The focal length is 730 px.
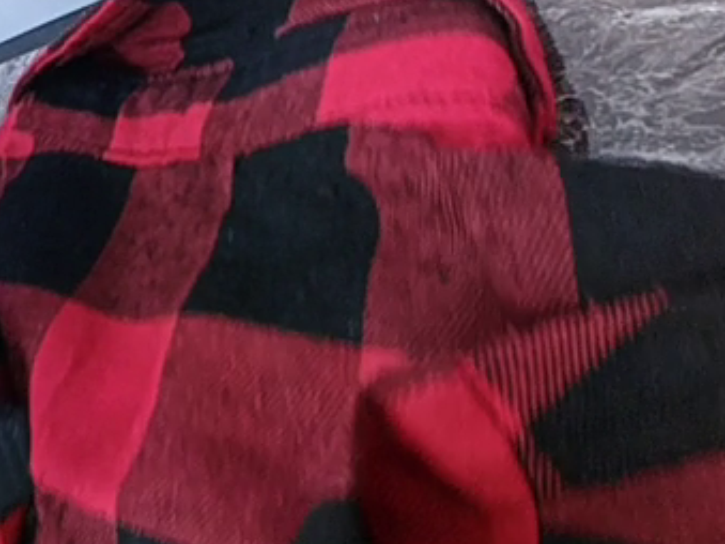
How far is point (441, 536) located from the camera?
9.3cm

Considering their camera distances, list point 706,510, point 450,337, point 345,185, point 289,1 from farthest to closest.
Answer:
point 289,1
point 345,185
point 450,337
point 706,510

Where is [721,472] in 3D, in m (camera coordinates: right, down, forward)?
(0.043, 0.023, 0.078)

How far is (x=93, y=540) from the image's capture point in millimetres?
120

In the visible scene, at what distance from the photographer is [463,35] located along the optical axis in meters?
0.12

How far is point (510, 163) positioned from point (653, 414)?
0.137 ft

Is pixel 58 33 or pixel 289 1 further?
pixel 58 33

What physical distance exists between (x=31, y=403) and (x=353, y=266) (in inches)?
3.04

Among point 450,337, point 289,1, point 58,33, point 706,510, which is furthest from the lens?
point 58,33

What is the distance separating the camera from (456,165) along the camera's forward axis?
0.362ft

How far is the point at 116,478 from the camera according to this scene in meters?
0.12

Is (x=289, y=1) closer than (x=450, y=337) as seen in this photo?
No

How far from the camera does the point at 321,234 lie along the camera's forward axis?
0.12m

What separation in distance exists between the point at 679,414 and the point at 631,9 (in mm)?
69

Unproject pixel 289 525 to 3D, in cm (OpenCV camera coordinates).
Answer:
(-1.0, 3.7, 10.1)

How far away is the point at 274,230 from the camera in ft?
0.42

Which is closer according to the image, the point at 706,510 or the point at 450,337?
the point at 706,510

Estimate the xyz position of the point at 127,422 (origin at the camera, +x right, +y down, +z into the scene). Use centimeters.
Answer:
(-4.2, 2.7, 12.5)

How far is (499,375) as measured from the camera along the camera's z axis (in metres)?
0.10

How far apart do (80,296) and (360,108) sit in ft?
0.24

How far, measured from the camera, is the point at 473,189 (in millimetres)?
108

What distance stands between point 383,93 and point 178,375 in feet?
0.20
